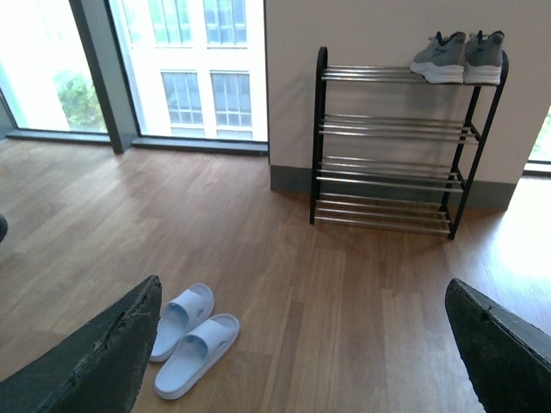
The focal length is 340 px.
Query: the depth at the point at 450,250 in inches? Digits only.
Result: 42.8
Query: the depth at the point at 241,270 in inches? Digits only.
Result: 40.0
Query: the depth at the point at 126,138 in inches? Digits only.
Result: 71.8
